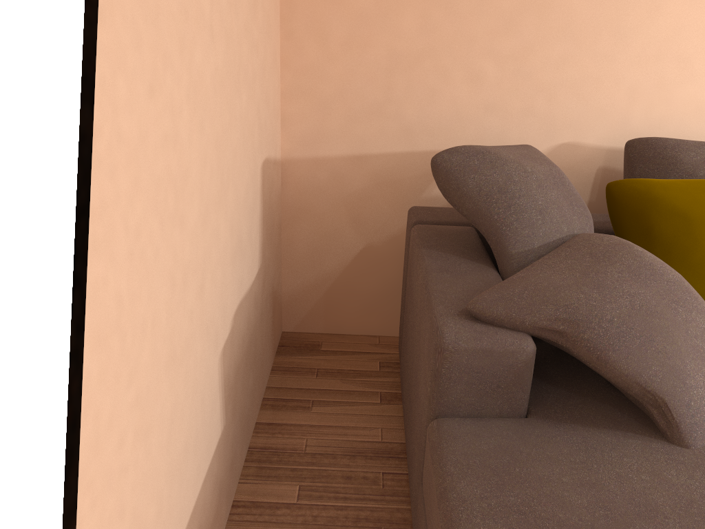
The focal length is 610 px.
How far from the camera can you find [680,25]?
2.57 m

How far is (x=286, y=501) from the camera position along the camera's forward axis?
6.63 ft

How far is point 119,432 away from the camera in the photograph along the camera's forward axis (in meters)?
1.01

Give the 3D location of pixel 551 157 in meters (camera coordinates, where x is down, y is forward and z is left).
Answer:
(-0.49, 2.78, -0.91)

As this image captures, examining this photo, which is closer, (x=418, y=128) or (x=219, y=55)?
(x=219, y=55)

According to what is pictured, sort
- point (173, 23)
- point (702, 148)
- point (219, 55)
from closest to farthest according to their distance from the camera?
point (173, 23), point (219, 55), point (702, 148)

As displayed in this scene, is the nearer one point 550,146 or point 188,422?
point 188,422

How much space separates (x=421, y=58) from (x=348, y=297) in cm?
118

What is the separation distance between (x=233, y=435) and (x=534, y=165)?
1364mm

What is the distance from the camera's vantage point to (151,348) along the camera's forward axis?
3.78ft

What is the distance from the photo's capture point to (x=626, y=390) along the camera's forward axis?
4.78 ft

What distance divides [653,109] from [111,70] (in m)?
2.48

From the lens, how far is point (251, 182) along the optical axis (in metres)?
2.11

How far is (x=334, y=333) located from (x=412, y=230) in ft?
3.12

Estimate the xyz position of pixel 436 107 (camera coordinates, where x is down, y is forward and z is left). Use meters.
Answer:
(-0.70, 2.72, -0.38)

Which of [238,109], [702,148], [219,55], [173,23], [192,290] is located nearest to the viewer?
[173,23]

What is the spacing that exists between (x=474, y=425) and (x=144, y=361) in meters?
0.84

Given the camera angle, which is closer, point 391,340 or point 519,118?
point 519,118

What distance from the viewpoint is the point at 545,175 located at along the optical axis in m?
2.11

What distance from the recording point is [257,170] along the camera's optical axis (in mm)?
2208

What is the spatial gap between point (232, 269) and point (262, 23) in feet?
3.11

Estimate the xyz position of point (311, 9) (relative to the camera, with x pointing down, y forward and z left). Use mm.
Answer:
(-1080, 2585, 173)

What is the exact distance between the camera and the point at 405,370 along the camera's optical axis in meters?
2.32
